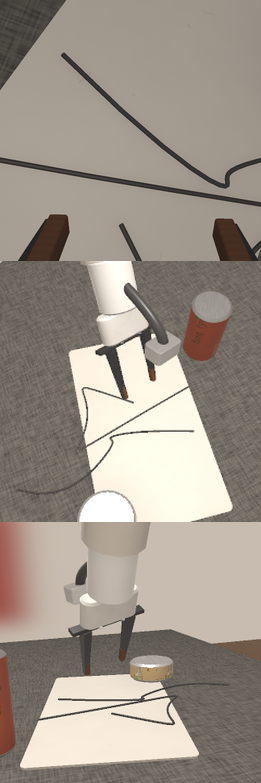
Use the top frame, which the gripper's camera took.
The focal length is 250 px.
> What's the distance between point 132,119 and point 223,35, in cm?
10.1
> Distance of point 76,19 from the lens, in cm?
17.7
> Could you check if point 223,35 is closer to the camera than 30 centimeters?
Yes.
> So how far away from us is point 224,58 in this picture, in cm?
19.0
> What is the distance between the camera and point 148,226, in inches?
6.4
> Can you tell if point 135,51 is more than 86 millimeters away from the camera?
Yes.
